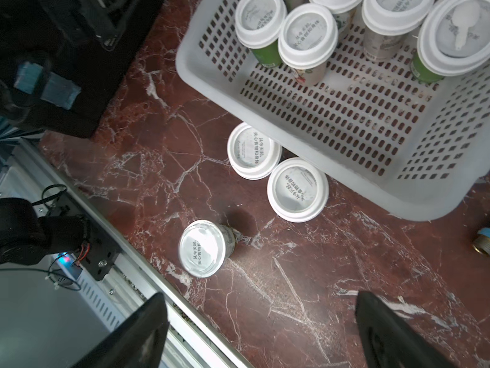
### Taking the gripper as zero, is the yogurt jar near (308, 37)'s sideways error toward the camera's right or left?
right

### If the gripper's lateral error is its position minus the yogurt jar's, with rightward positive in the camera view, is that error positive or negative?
negative

